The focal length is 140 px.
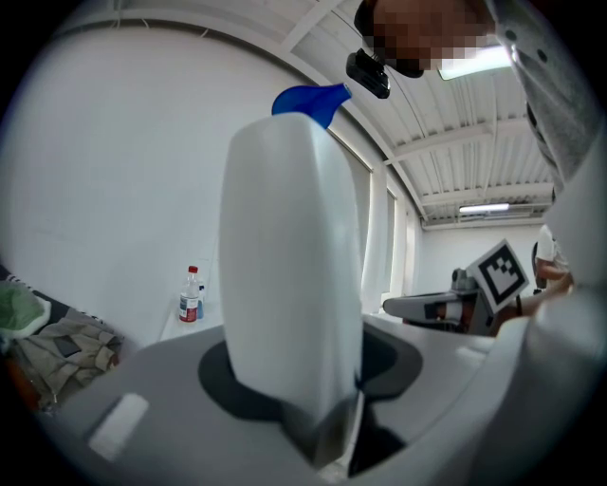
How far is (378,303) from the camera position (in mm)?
1620

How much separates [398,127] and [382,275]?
6.493ft

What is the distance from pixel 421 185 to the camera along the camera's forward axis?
2.384 meters

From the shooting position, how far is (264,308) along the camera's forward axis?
50mm

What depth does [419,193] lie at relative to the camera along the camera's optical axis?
8.603 ft

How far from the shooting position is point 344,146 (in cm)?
149.8

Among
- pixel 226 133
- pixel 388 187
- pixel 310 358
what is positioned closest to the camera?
pixel 310 358

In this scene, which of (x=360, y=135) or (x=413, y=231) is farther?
(x=413, y=231)

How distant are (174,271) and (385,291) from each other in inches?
104.22

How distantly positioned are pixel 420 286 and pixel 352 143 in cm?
394.1

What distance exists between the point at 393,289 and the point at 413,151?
2.208 m

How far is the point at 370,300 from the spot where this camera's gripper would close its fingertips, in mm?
1787

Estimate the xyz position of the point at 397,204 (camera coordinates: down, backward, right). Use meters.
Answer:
(-0.747, -2.482, 1.815)

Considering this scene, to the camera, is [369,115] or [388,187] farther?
[388,187]

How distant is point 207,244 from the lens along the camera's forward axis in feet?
1.889

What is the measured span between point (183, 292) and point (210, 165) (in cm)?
58.5

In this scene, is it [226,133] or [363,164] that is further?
[363,164]

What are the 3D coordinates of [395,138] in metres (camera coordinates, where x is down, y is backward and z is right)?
(-1.483, -1.559, 1.281)

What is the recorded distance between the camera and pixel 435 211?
10.094 feet

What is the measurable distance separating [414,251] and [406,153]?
2099 mm

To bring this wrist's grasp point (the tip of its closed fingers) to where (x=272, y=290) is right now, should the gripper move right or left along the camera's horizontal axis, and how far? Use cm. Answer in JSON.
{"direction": "left", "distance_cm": 2.0}

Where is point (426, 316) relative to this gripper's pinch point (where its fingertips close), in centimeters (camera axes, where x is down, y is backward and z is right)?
(3.4, -1.7, 13.4)

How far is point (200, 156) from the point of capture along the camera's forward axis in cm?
54.2

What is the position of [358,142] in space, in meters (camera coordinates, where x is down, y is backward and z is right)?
(-1.218, -1.479, 0.651)

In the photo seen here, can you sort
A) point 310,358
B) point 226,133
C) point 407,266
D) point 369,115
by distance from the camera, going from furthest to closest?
point 407,266, point 369,115, point 226,133, point 310,358

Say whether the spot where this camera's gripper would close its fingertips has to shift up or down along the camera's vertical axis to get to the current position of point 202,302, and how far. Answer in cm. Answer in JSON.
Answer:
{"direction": "down", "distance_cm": 18.5}

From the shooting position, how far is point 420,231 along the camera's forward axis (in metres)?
3.245
